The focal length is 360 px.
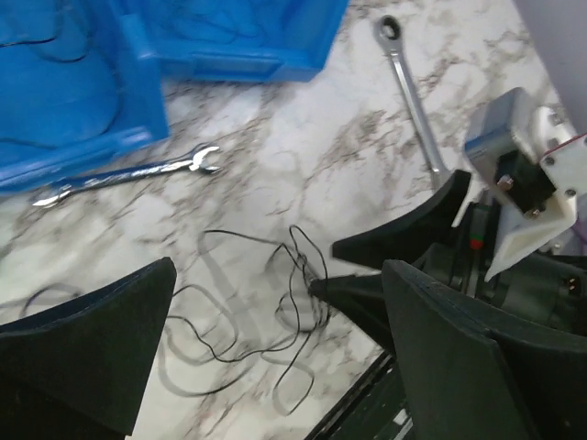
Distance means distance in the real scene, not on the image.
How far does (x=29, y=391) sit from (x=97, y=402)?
0.027m

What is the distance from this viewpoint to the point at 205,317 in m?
0.317

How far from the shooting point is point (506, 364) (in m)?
0.065

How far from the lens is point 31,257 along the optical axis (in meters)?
0.267

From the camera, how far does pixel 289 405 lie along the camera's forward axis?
34.4 centimetres

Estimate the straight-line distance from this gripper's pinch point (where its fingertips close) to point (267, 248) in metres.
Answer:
0.194

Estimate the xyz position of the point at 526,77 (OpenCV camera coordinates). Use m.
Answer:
(0.328, -0.209, 0.505)

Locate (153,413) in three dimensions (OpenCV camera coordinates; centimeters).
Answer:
(-11.9, 15.8, 29.6)

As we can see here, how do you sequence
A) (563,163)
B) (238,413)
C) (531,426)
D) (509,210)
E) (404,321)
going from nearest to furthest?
(531,426) < (404,321) < (563,163) < (509,210) < (238,413)

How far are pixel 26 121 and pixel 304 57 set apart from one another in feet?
0.723

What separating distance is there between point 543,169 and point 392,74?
30.5 centimetres

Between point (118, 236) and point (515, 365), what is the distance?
0.294 metres

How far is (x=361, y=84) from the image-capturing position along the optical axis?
39.2 cm

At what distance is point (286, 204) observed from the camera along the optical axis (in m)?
0.351

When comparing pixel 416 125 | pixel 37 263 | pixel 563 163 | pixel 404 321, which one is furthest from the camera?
pixel 416 125

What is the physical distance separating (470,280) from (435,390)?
101 mm

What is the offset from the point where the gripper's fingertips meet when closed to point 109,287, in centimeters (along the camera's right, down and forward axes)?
(-5.0, 0.0, -4.1)

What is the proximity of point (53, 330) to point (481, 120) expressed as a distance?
0.571 feet

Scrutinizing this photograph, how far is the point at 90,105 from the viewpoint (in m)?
0.278

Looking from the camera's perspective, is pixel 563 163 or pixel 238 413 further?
pixel 238 413

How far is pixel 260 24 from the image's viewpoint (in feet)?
1.122

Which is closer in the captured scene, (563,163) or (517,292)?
(563,163)

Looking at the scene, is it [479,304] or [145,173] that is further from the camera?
[145,173]

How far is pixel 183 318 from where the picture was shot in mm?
309

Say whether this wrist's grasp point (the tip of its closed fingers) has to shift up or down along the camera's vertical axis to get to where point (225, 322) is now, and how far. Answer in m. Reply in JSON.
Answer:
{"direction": "down", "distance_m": 0.069}

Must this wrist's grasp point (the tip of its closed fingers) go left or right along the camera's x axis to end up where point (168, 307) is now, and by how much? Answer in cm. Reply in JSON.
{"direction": "left", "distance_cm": 4.4}

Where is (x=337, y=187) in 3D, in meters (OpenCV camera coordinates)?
(0.043, -0.038, 0.375)
